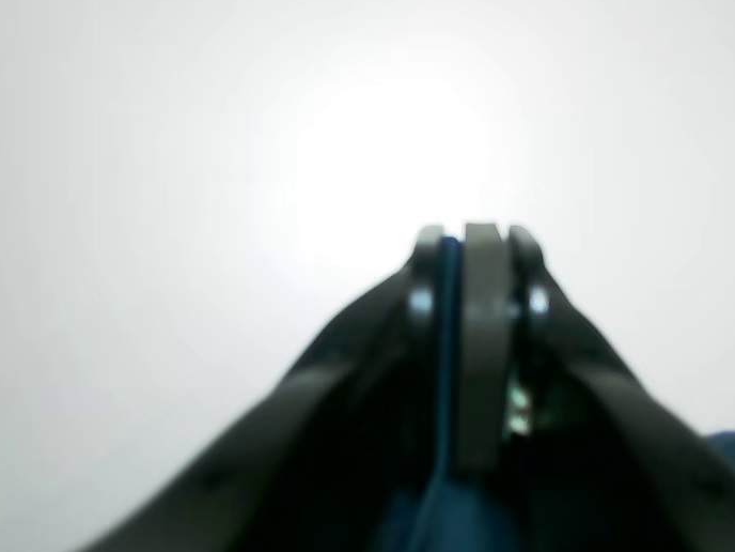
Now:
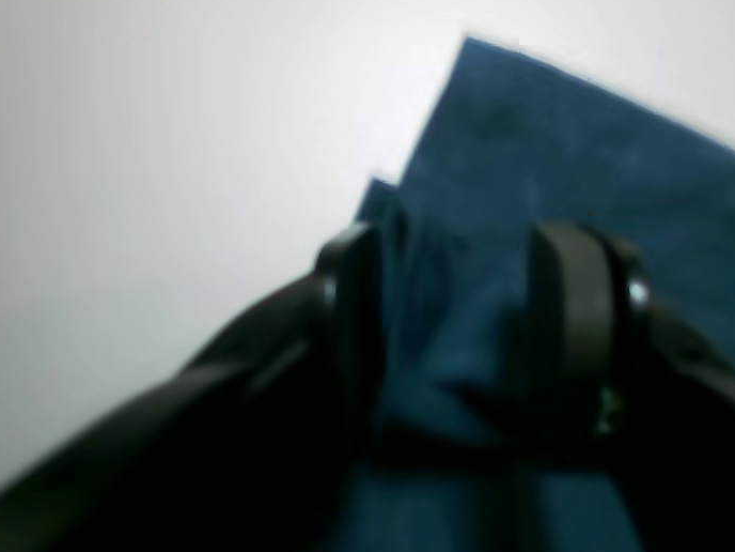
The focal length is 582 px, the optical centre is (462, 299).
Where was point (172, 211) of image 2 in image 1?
out of view
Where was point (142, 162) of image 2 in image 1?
out of view
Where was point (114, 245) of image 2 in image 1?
out of view
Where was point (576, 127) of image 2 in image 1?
out of view
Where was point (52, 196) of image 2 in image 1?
out of view
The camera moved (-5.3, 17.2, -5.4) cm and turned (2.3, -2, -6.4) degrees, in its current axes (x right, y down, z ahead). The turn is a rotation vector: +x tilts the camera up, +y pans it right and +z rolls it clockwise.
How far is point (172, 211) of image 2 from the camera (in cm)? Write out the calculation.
Same point in image 1: out of view, so can't triangulate
Estimated depth ≈ 15.2 cm
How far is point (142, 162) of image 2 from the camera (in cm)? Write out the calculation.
Same point in image 1: out of view, so can't triangulate
Estimated depth ≈ 15.4 cm
